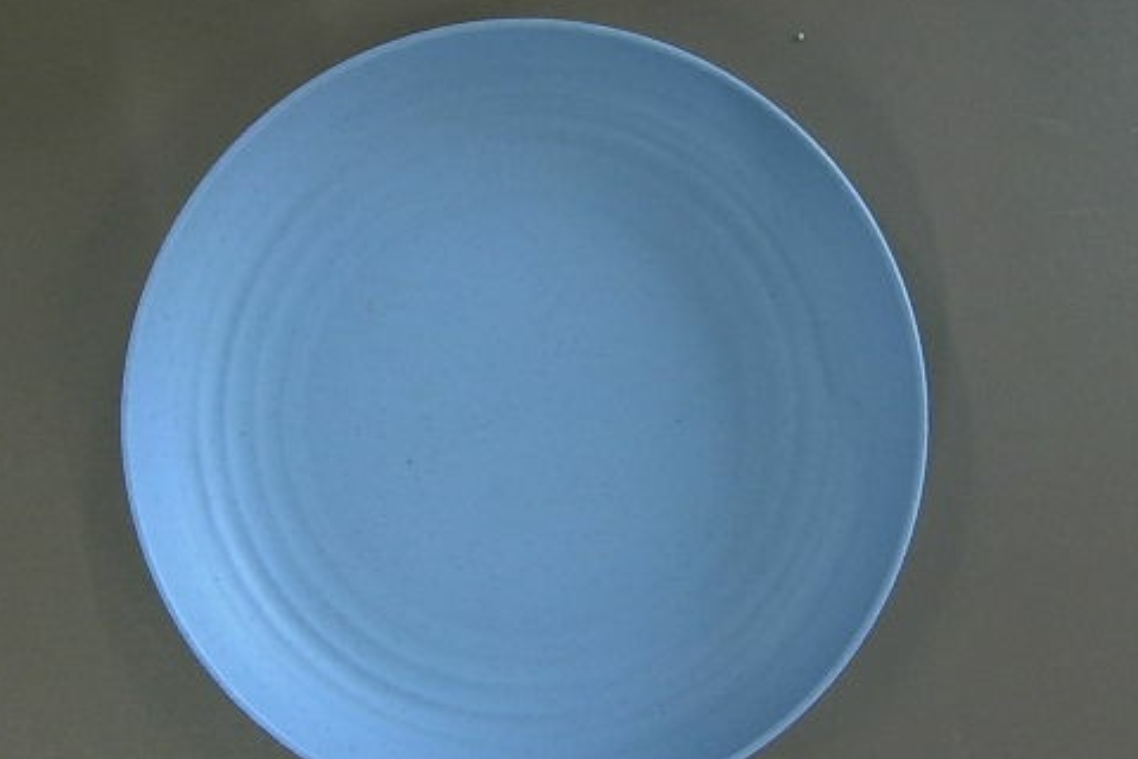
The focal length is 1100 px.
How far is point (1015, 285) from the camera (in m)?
0.337
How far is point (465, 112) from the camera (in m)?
0.325
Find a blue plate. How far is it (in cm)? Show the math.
Pixel: (525, 413)
Edge pixels: (124, 421), (925, 421)
Span in pixels = 925 − 124 = 801 px
Physical span ≈ 23.1 cm
Distance = focal length × physical span / span in pixels = 1100 × 23.1 / 801 = 31.7 cm
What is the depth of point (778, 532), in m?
0.331
